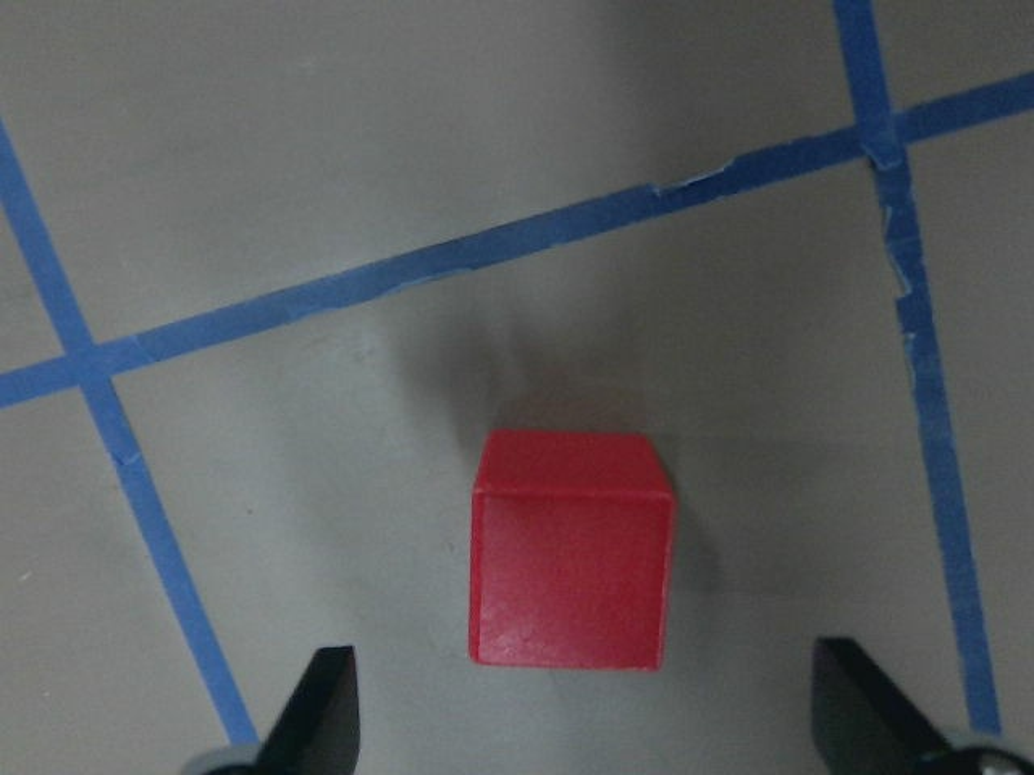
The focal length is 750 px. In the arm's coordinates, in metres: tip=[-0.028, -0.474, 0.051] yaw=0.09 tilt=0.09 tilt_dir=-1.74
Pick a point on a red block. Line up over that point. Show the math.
Red block: at (571, 549)
Where the gripper would land: (574, 600)
Error right in the image ≈ -0.001 m
Error up in the image ≈ 0.013 m
Image right, in the arm's axes = (cos(yaw), sin(yaw)) = (cos(0.09), sin(0.09)) = (0.996, 0.090)
Image up, in the arm's axes = (-sin(yaw), cos(yaw)) = (-0.090, 0.996)
Move = error right × image right + error up × image up = -0.001 × (0.996, 0.090) + 0.013 × (-0.090, 0.996) = (-0.002, 0.013) m
New position = tip + move = (-0.028, -0.474) + (-0.002, 0.013) = (-0.030, -0.461) m
Length of the move = √((-0.002)² + 0.013²) = 0.013 m
Lined up to begin with (within 0.02 m)? 0.013 < 0.02, so yes
